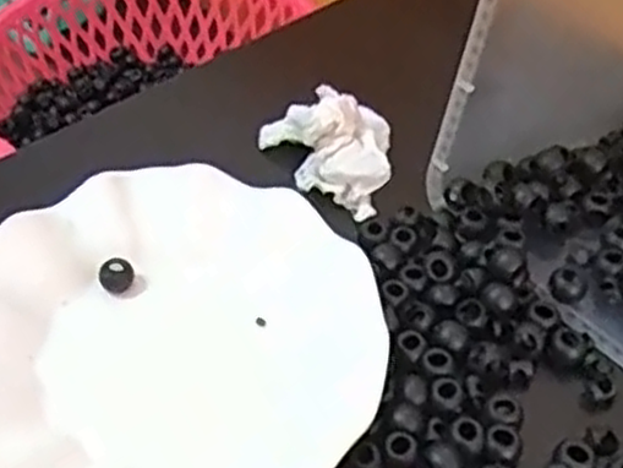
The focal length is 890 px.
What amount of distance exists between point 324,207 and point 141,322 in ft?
0.363

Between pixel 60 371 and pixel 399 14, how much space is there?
1.092ft

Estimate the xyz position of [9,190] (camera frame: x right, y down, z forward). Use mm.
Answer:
(-148, -21, 425)

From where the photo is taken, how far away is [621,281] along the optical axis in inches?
15.69

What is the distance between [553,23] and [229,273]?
0.182 meters

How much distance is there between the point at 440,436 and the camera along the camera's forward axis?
353 millimetres

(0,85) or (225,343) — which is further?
(0,85)

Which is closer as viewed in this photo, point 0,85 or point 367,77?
point 367,77

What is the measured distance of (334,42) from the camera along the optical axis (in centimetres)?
56.7

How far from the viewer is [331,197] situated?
1.468ft

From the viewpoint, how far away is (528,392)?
0.381 meters

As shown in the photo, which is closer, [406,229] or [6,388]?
[6,388]

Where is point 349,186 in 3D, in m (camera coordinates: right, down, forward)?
(0.019, -0.023, 0.442)

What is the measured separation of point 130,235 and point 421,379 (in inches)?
5.96

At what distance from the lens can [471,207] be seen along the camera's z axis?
0.416 metres

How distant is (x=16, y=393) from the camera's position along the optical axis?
36.2 centimetres

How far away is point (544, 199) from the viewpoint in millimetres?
417

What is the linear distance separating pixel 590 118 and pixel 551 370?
144 mm

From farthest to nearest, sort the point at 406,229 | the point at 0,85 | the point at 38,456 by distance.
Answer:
the point at 0,85 > the point at 406,229 > the point at 38,456

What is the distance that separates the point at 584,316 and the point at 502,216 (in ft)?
0.186

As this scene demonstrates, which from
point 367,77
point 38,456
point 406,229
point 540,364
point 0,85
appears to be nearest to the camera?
point 38,456

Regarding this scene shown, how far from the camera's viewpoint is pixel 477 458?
0.347 m

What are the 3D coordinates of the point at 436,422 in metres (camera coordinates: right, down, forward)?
(0.048, 0.073, 0.356)
